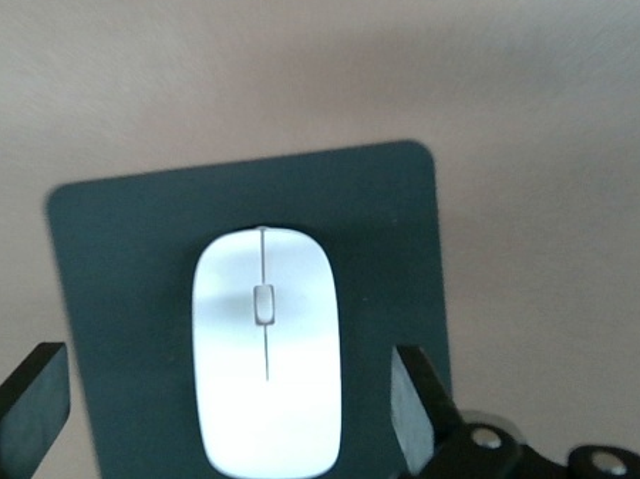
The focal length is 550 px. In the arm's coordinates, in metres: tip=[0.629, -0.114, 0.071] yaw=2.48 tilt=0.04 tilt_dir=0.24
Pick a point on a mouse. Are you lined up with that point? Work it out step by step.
Mouse: at (269, 366)
Spot straight below the gripper: (241, 310)
Error right in the picture ≈ 0.010 m
Error up in the picture ≈ -0.023 m
Picture right, in the arm's axes = (cos(yaw), sin(yaw)) = (cos(2.48), sin(2.48)) = (-0.789, 0.614)
Picture up, in the arm's axes = (-sin(yaw), cos(yaw)) = (-0.614, -0.789)
Move = error right · picture right + error up · picture up = 0.010 · (-0.789, 0.614) + (-0.023) · (-0.614, -0.789) = (0.006, 0.024) m
Goal = tip + move = (0.629, -0.114) + (0.006, 0.024) = (0.635, -0.090) m
Length of the move = √(0.006² + 0.024²) = 0.025 m
Lined up (within 0.02 m)? 0.025 ≥ 0.02, so no
